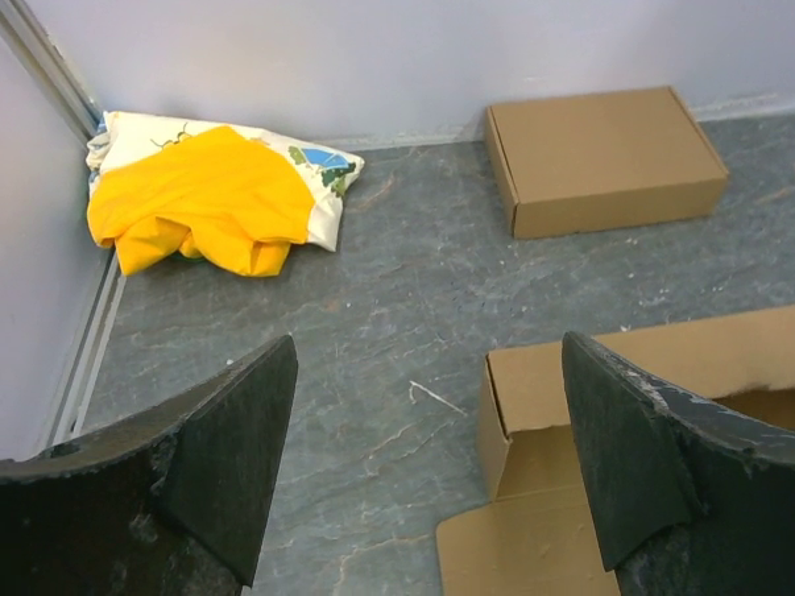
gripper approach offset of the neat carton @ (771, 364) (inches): 4
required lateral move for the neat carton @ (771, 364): right
